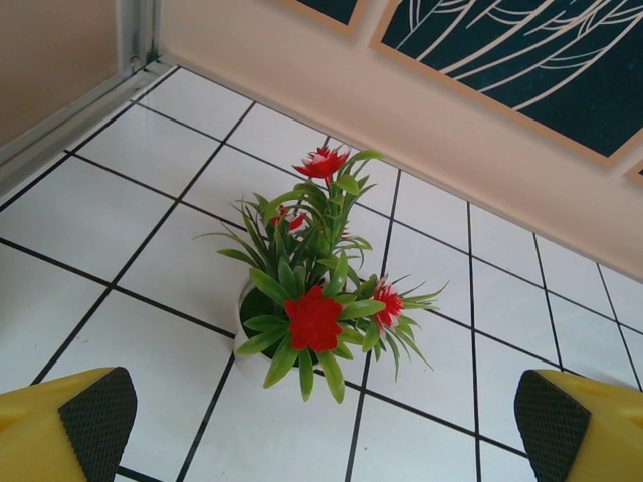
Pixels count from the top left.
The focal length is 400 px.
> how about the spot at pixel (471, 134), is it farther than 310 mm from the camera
yes
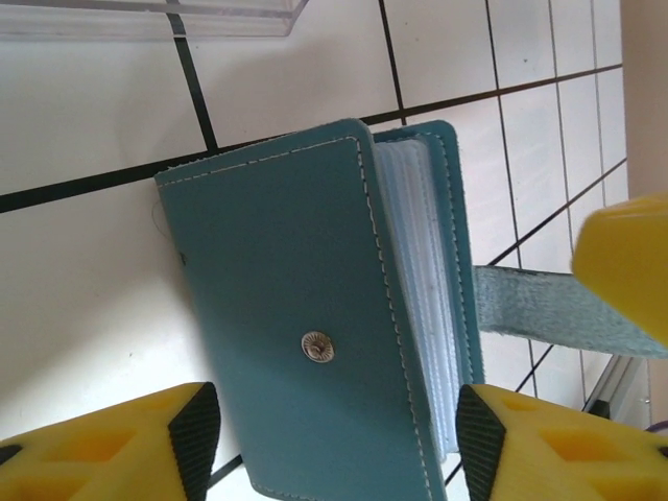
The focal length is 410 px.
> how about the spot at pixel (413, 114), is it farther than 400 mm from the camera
no
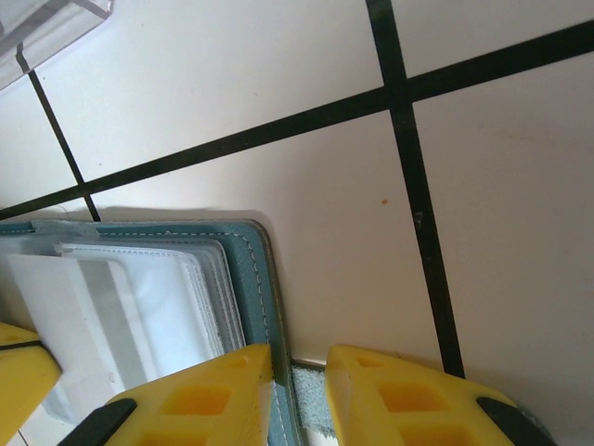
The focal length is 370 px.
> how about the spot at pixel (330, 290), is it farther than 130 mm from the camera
no
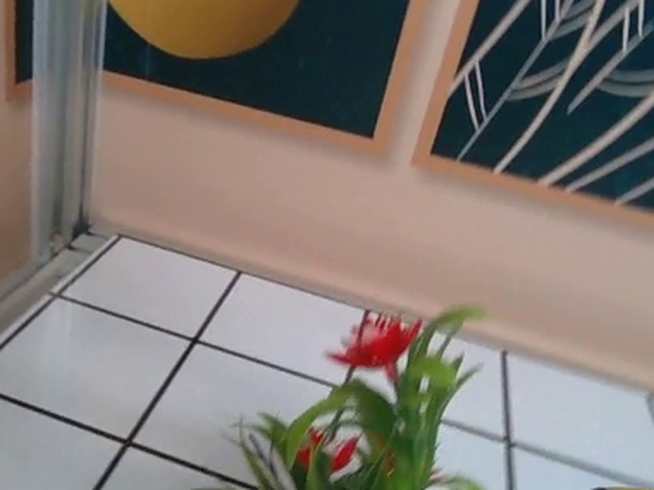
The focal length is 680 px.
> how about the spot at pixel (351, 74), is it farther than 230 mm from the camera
yes
